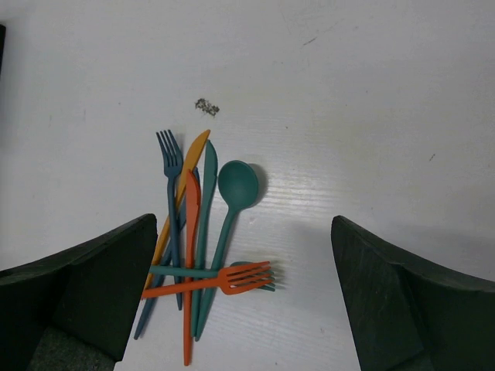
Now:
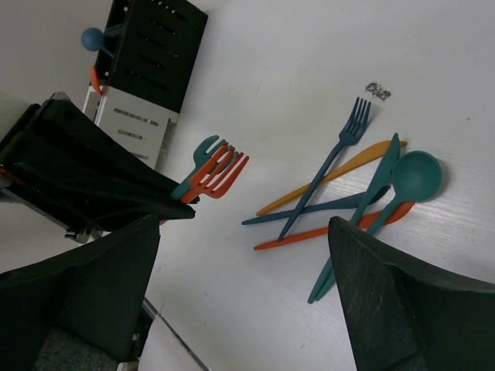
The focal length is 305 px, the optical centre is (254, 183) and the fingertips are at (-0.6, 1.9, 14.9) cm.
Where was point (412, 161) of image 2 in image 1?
[231, 171]
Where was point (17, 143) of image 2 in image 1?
out of view
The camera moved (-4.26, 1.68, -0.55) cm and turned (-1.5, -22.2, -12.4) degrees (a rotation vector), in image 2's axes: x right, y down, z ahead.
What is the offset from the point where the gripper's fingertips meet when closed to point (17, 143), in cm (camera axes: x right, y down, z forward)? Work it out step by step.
Same point in image 1: out of view, so can't triangulate
Depth by eye ~ 18.7 cm
Right of the camera ~ -14.8 cm
Down from the camera ~ -2.5 cm
Offset = (right, down, depth) - fingertips = (-14.8, -2.5, 18.7) - (-0.6, 1.9, 14.9) = (-14.2, -4.4, 3.8) cm
Between the fingers? no
